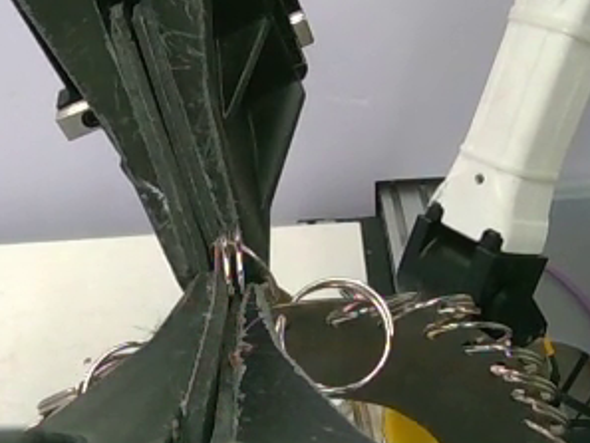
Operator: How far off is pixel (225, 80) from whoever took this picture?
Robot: 18.9 cm
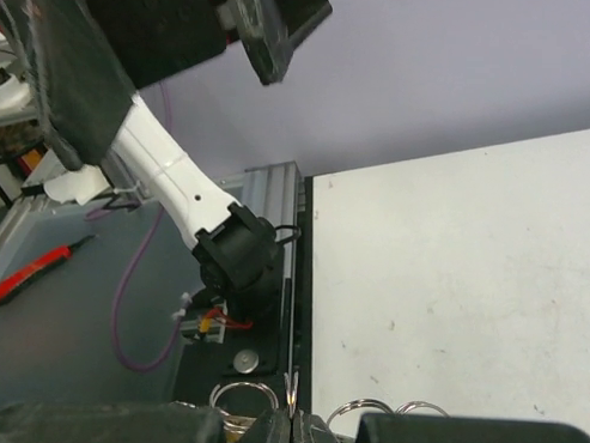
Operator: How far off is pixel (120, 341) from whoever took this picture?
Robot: 61.0 cm
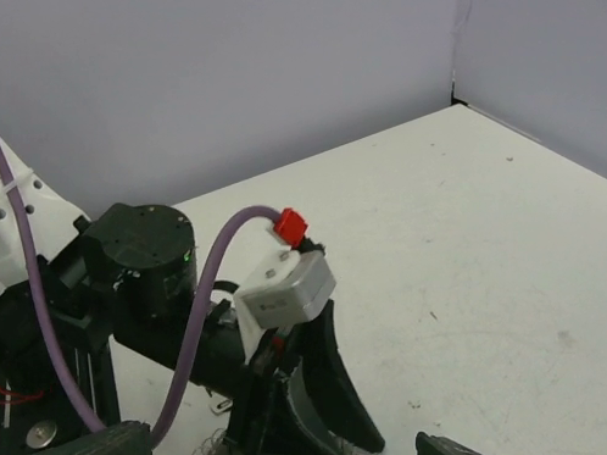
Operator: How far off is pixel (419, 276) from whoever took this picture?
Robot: 57.2 cm
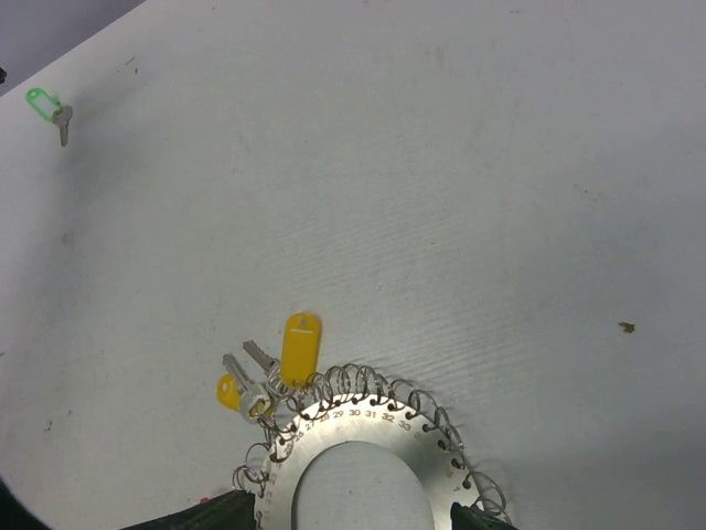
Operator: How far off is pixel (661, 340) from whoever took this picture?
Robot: 19.5 cm
